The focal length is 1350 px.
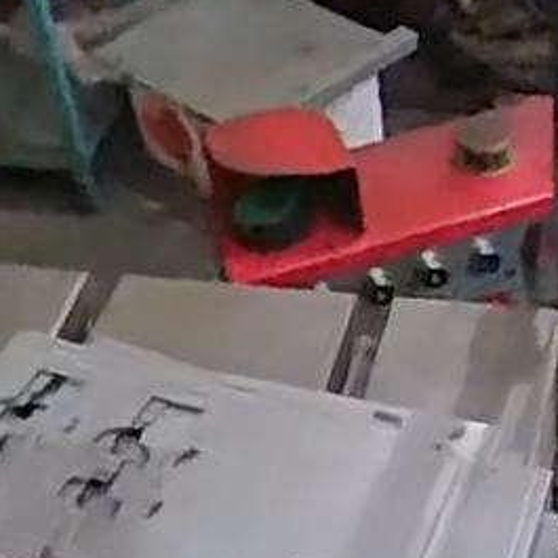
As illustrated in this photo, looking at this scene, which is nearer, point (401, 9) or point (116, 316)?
point (116, 316)

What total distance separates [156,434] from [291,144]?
0.59m

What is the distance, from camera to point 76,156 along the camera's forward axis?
287.5cm

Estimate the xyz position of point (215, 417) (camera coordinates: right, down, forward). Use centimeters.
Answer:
(-3.2, 7.0, 68.7)

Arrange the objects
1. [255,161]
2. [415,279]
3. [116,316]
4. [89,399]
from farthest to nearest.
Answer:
[415,279]
[255,161]
[116,316]
[89,399]

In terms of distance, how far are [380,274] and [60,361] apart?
2.067 feet

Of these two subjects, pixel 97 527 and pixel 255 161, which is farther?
pixel 255 161

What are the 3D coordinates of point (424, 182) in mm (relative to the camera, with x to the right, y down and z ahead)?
(140, -94, 1296)

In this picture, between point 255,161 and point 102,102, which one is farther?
point 102,102

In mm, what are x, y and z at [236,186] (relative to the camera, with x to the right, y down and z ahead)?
(-38, -85, 1247)

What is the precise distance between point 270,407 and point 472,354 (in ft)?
0.49

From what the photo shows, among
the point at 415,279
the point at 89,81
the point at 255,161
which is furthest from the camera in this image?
the point at 89,81

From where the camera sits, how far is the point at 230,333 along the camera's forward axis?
87.4 centimetres

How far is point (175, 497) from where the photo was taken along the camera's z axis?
2.131ft

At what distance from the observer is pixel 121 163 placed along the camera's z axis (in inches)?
114.34

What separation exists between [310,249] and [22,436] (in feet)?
1.97

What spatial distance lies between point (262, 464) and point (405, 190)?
0.66 meters

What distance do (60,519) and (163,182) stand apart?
2251 mm

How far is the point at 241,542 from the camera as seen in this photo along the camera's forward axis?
2.043 feet

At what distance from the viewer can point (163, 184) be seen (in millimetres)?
2901

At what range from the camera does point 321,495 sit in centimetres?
64.2

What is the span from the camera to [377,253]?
51.19 inches

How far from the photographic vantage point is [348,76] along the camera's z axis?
279.4cm
